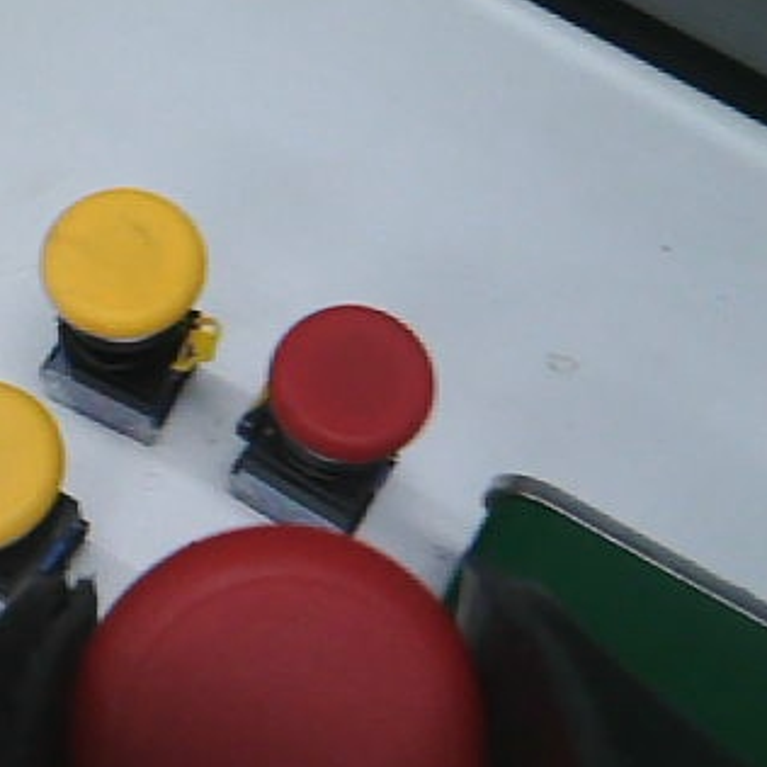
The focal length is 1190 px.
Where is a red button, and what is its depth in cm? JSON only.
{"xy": [275, 751], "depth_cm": 10.0}
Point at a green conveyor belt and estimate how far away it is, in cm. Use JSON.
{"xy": [756, 707], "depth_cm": 25.1}
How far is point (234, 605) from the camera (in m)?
0.105
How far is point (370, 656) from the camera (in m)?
0.103
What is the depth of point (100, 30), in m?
0.388
